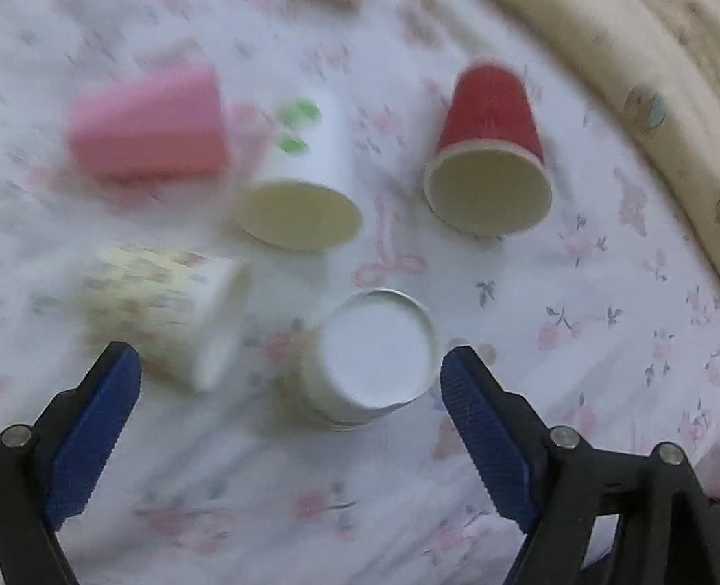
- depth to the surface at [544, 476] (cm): 7.2
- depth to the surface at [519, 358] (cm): 27.9
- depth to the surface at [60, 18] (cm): 23.5
